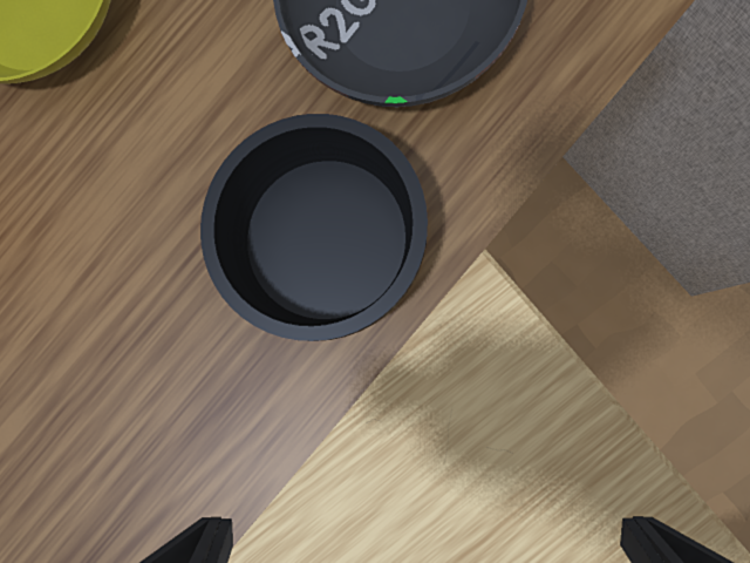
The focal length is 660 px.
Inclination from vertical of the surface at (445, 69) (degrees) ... 61
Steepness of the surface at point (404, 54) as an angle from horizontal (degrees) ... 0
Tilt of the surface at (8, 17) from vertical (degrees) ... 90
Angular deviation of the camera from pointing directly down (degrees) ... 9
